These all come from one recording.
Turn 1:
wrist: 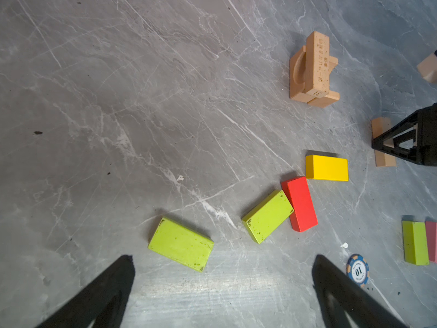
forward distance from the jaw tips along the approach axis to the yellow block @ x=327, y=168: 0.16 m
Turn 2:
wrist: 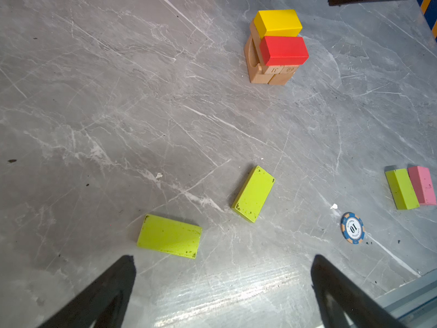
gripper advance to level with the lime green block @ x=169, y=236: 0.08 m
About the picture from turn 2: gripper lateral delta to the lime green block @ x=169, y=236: Left: 0.05 m
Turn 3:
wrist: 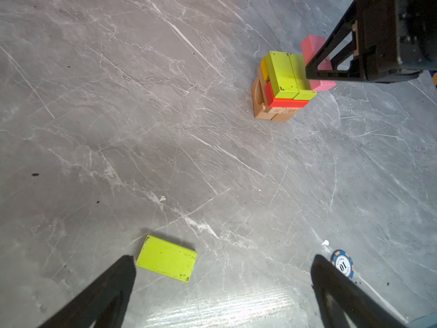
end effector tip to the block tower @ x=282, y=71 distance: 0.24 m
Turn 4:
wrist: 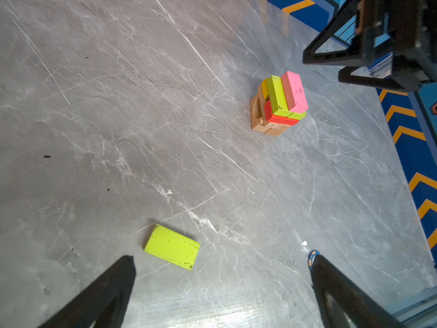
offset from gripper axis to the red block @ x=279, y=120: Right: 0.10 m / up: 0.01 m
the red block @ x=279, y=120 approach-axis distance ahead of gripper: 0.24 m
